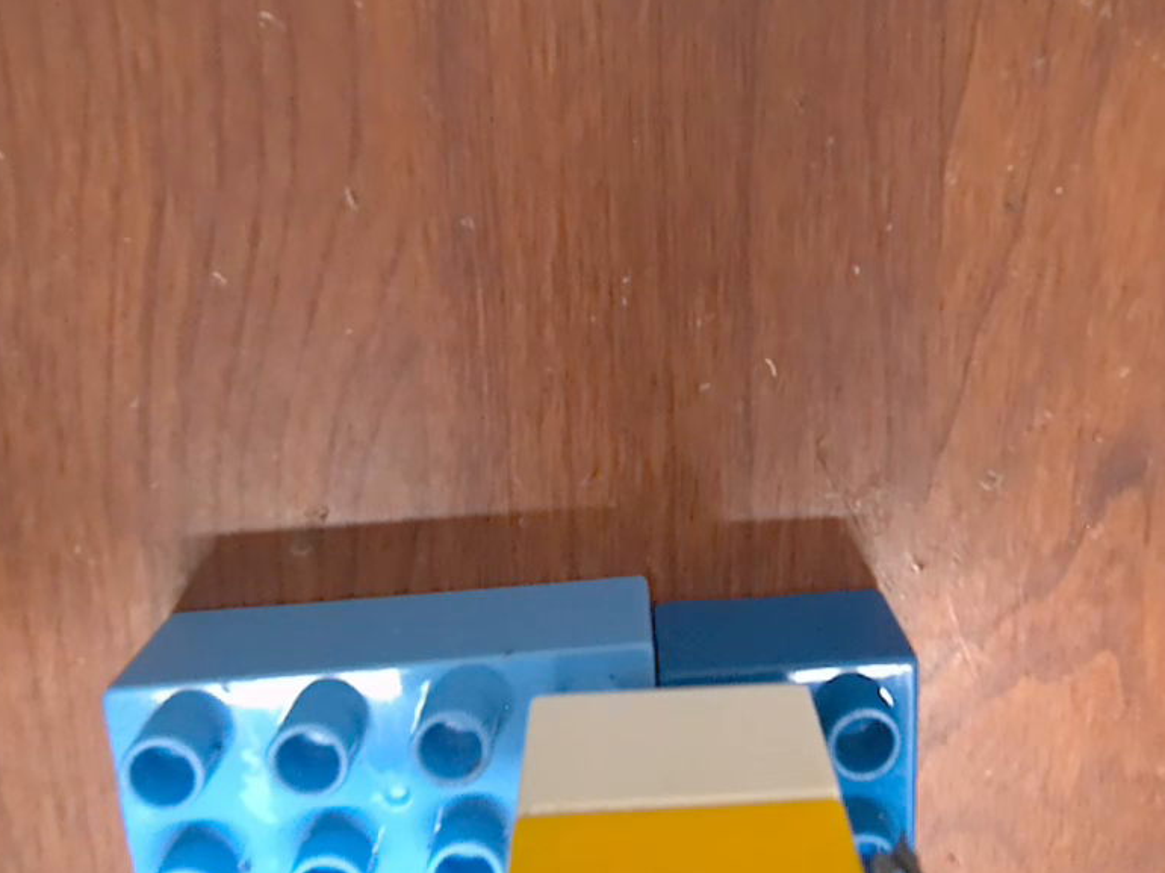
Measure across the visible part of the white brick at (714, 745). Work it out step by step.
True size ≈ 2.9 cm
Opposite edges: (523, 758), (824, 739)
Apparent size = √((824 - 523)² + (758 - 739)²) = 302 px
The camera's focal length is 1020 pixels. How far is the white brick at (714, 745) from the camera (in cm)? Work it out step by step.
Distance = focal length × true size / apparent size = 1020 × 2.9 / 302 = 9.8 cm
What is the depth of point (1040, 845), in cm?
15.4
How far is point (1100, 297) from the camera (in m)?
0.137
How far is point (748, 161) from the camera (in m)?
0.128
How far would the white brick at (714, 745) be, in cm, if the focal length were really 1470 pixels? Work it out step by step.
Distance = focal length × true size / apparent size = 1470 × 2.9 / 302 = 14.1 cm
